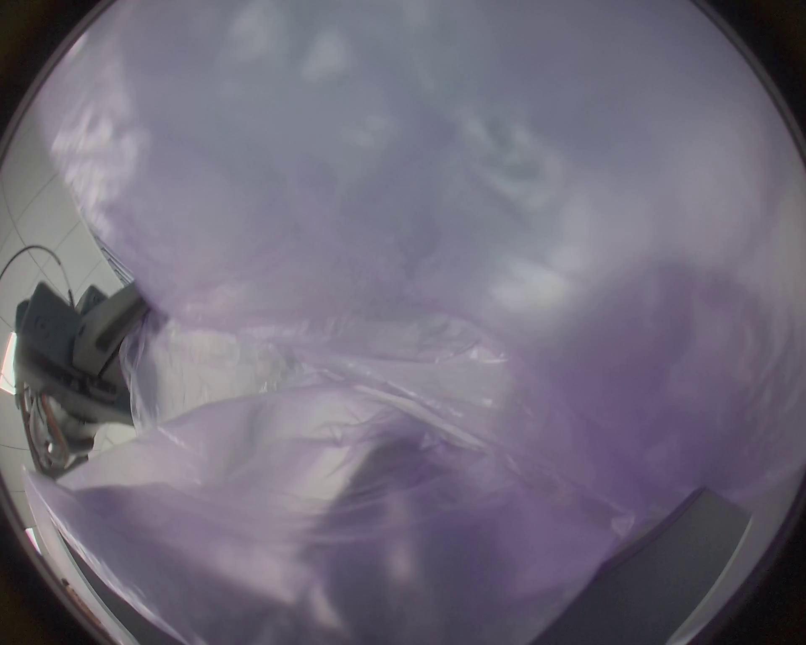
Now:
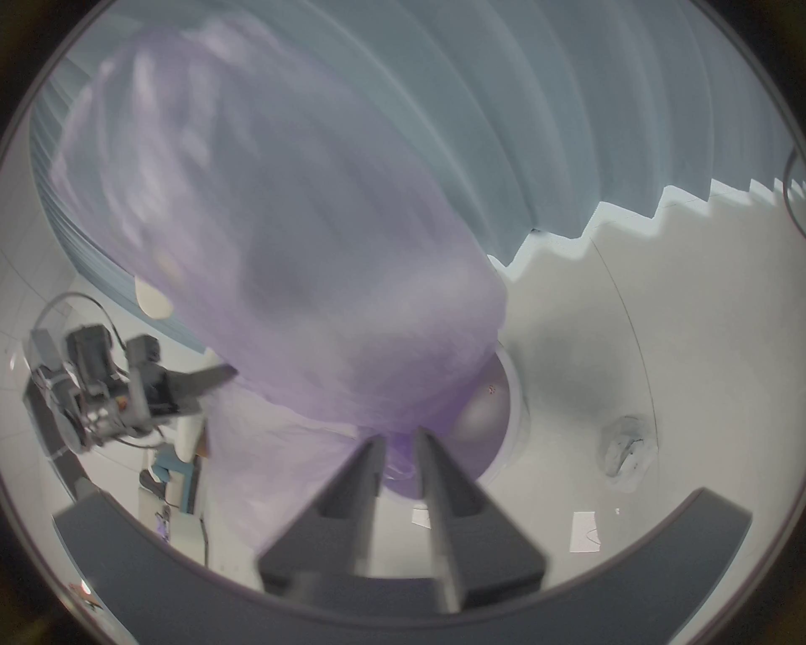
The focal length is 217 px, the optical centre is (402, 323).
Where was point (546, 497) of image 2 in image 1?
out of view
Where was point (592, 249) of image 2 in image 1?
out of view
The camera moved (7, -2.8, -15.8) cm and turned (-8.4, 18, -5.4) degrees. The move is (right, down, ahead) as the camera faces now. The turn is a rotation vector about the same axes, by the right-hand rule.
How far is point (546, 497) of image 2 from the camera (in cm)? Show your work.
In image 1: out of view, so can't triangulate
Estimated depth ~ 25.4 cm
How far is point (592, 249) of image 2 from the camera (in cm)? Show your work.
In image 1: out of view, so can't triangulate
Estimated depth ~ 36.6 cm
